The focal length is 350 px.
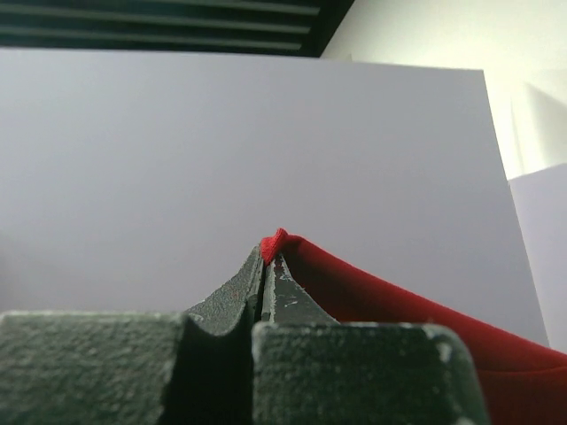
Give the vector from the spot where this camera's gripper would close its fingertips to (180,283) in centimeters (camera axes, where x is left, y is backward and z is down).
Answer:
(18.9, -51.4, 11.5)

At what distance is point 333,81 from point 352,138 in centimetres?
15.6

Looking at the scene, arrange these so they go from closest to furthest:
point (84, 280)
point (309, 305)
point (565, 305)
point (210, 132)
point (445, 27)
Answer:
1. point (309, 305)
2. point (84, 280)
3. point (210, 132)
4. point (565, 305)
5. point (445, 27)

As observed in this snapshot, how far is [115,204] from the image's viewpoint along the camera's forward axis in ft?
2.212

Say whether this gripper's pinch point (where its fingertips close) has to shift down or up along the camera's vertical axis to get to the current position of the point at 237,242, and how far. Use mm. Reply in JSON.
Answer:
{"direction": "down", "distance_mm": 38}

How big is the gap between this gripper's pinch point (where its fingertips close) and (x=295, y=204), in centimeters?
60.7

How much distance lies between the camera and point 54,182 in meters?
0.661

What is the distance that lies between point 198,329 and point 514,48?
2.190m

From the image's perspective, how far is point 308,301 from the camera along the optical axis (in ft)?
0.293

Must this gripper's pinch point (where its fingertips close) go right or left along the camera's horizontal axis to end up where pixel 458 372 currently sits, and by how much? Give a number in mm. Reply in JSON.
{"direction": "right", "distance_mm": 22}

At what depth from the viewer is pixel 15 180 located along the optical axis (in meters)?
0.649

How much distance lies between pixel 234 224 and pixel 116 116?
1.099ft

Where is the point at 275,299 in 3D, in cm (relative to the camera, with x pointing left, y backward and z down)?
(0.2, -9.0, 2.2)

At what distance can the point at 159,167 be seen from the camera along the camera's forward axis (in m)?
0.710

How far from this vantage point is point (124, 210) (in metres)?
0.675

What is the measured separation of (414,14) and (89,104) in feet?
7.564

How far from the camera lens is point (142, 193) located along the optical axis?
0.690 metres

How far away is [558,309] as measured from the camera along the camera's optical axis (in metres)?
0.840

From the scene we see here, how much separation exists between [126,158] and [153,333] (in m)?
0.744

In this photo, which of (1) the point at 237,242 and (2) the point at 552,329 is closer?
(1) the point at 237,242

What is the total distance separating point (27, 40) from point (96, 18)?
1.963ft

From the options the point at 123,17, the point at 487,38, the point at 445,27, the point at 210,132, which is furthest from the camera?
the point at 123,17

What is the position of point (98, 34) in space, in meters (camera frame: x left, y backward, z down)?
(1.668, -3.117, -1.636)

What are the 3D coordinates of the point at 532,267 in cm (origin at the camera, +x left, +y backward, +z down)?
(-64.9, -88.8, 13.8)

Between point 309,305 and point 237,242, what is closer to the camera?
point 309,305

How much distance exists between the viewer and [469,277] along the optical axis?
0.825 m

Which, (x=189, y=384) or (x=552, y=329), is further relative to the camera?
(x=552, y=329)
